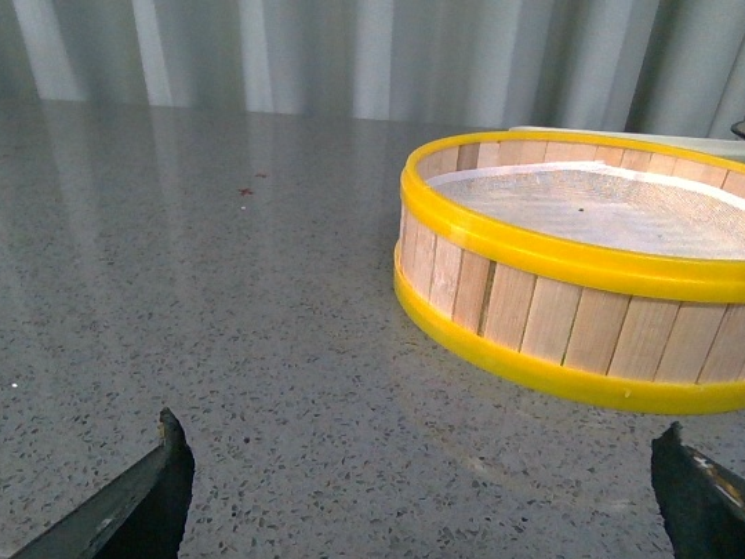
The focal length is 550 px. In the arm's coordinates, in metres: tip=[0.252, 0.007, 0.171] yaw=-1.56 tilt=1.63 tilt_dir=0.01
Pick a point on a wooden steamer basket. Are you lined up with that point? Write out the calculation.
Wooden steamer basket: pixel (599, 325)
Spot straight below the gripper: below the image
Offset right in the image ≈ 0.082 m
Offset up in the image ≈ 0.114 m
Image right, in the arm's axes = (cos(yaw), sin(yaw)) = (cos(-1.56), sin(-1.56)) = (0.011, -1.000)
Image up, in the arm's axes = (-sin(yaw), cos(yaw)) = (1.000, 0.011)
Move = offset right · image right + offset up · image up = 0.082 · (0.011, -1.000) + 0.114 · (1.000, 0.011) = (0.115, -0.081) m
Goal = tip + move = (0.252, 0.007) + (0.115, -0.081) = (0.367, -0.074) m
Length of the move = √(0.115² + (-0.081)²) = 0.141 m
Lined up (within 0.02 m)? 0.141 ≥ 0.02, so no
